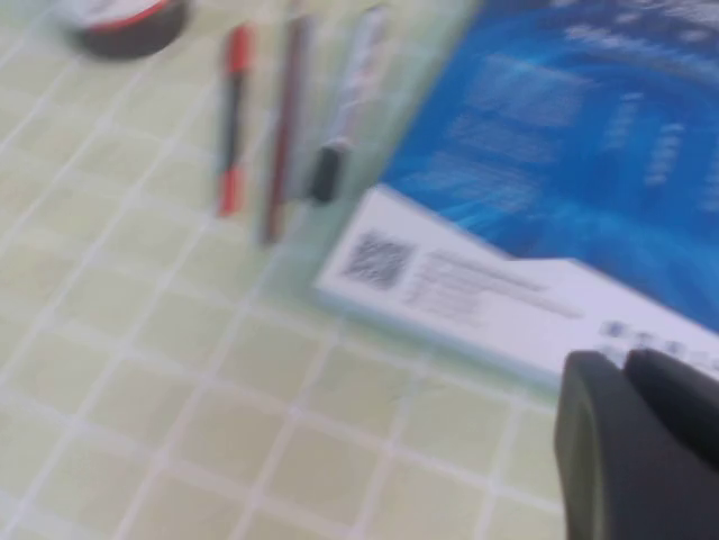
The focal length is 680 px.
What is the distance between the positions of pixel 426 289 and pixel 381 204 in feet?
0.17

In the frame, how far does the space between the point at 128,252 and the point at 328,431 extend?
0.483 feet

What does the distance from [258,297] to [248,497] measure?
100 millimetres

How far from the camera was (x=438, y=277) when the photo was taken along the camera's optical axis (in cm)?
31.5

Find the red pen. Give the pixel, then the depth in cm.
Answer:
(231, 119), 40.8 cm

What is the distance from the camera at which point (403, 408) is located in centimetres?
31.2

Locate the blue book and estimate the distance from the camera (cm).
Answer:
(561, 145), 34.5 cm

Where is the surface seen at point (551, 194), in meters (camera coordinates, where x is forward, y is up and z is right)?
(0.331, 0.041, 0.097)

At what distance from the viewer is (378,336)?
331 mm

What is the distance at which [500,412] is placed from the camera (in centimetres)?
30.8

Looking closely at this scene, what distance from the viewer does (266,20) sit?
1.478ft

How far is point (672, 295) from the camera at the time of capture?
0.30 m

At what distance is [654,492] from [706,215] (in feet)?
0.94

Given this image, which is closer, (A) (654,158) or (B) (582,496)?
(B) (582,496)

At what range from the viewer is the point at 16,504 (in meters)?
0.30

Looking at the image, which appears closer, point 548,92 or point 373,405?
point 373,405

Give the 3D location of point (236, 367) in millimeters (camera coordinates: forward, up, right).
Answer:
(328, -43, -55)

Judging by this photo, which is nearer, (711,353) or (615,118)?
(711,353)

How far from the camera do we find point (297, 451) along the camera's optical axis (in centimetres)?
30.5
